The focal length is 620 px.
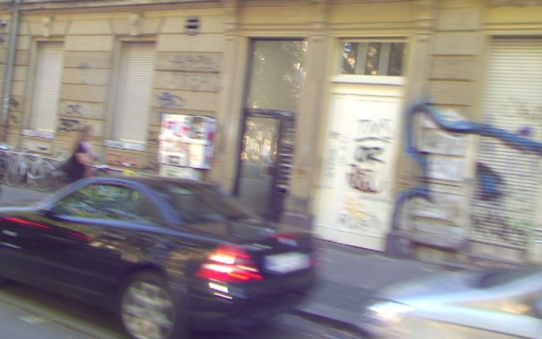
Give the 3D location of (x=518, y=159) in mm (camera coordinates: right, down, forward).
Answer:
(3856, -157, 9866)

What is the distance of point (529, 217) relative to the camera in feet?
31.9

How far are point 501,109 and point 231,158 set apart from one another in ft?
16.9

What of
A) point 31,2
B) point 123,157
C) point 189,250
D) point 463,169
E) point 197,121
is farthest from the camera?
point 31,2

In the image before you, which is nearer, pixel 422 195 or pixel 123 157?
pixel 422 195

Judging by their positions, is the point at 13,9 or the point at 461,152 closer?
the point at 461,152

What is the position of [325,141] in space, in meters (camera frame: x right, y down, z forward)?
(0.99, -0.50, 11.49)

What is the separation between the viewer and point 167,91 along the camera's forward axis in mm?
13453

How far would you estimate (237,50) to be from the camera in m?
12.5

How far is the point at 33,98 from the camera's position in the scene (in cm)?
1622

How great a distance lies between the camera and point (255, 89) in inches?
513

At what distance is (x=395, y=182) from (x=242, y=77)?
12.6 feet

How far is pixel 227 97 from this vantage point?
41.1 feet

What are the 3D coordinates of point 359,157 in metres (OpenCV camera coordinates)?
(1.58, -0.21, 11.27)

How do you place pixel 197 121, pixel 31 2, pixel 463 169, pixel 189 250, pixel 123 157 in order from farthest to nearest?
pixel 31 2 > pixel 123 157 > pixel 197 121 > pixel 463 169 > pixel 189 250

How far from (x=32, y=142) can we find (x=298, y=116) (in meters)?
7.92

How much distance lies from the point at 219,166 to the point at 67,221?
23.2 ft

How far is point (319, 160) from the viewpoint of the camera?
11468mm

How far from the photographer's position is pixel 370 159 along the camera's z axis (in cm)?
1115

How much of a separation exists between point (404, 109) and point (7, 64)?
1108 cm

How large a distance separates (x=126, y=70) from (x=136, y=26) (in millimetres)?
1102

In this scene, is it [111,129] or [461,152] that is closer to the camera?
[461,152]

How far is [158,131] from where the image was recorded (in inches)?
532
